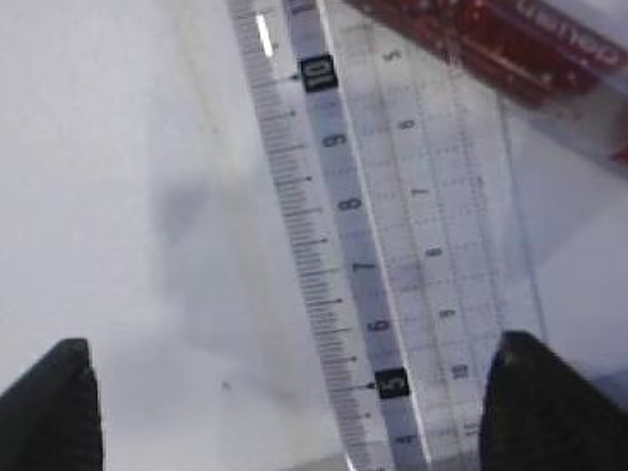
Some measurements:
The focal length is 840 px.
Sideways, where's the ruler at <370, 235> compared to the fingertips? Right 1.3 centimetres.
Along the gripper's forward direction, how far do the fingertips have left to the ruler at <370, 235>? 1.2 centimetres.
